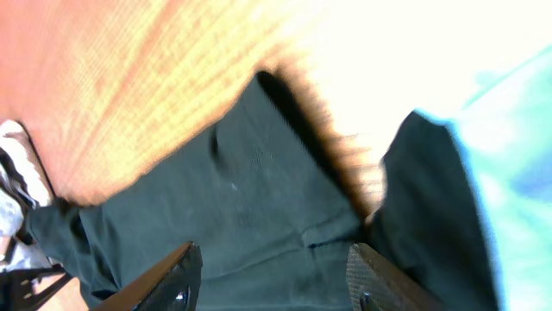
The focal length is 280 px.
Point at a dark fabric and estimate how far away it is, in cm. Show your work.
Pixel: (426, 237)
Endpoints: (370, 231), (475, 206)
Apparent span = sqrt((475 - 370)^2 + (231 - 206)^2) = 108 px
Physical span ≈ 5.0 cm
Distance = focal length * physical span / apparent span = 280 * 5.0 / 108 = 13.0 cm
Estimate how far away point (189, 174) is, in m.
0.219
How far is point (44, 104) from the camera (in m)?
0.422
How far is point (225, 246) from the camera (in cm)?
20.8
